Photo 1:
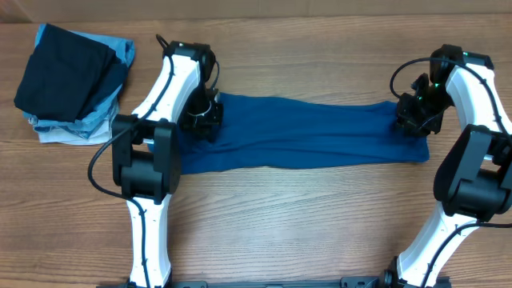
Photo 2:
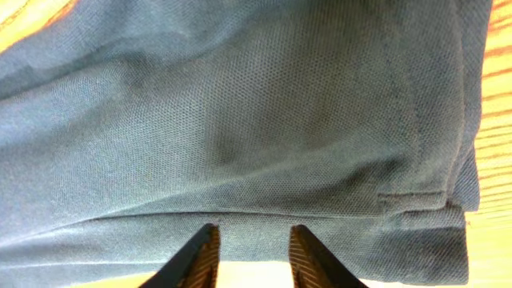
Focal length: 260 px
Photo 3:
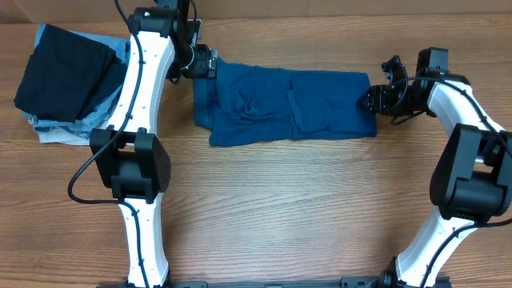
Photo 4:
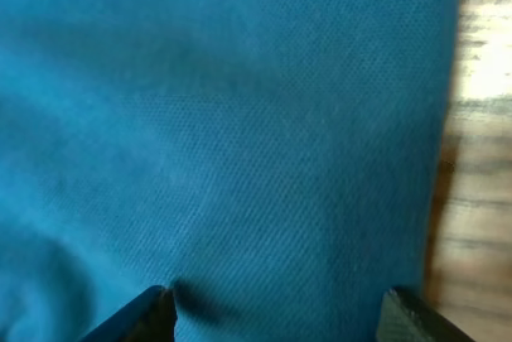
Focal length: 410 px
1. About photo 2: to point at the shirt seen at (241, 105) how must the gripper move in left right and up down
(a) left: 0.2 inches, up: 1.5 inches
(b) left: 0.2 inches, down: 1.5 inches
a
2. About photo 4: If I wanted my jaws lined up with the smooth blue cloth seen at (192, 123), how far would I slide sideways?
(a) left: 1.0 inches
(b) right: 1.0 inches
a
